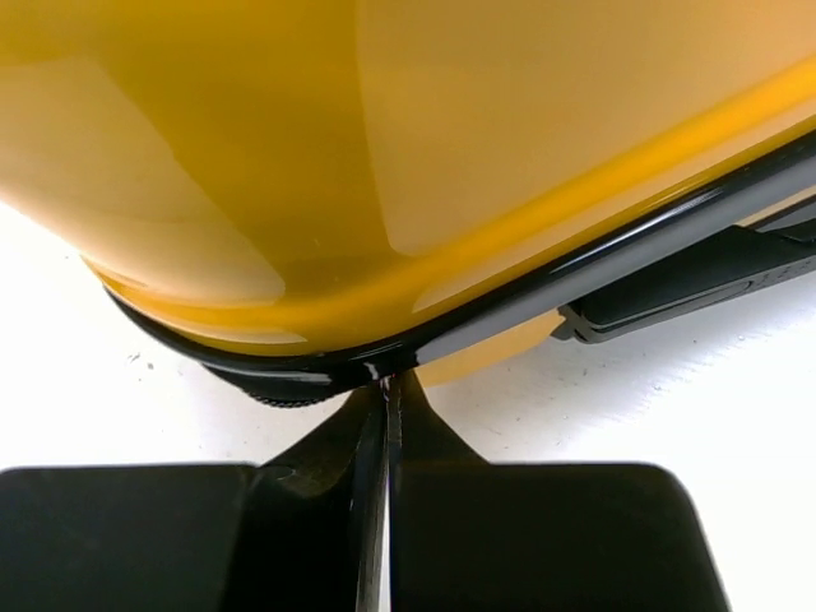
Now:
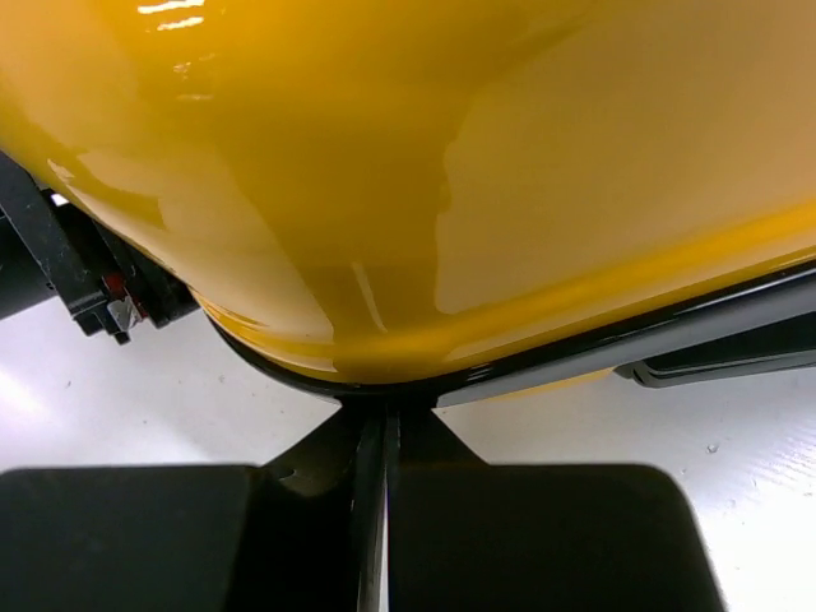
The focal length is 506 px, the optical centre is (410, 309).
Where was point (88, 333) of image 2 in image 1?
out of view
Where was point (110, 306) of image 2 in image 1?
out of view
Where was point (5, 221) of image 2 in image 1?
out of view
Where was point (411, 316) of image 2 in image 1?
moved
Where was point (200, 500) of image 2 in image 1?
on the gripper
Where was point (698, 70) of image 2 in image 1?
out of view
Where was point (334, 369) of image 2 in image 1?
moved
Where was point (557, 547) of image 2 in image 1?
on the gripper
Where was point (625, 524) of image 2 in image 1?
on the gripper
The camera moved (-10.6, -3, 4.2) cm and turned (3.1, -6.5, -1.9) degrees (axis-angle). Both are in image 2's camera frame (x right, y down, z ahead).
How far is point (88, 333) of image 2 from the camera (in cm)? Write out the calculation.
Same point in image 1: out of view, so can't triangulate
Depth ≈ 14.6 cm
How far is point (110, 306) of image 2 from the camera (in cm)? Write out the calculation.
Same point in image 1: out of view, so can't triangulate
Depth ≈ 14.6 cm
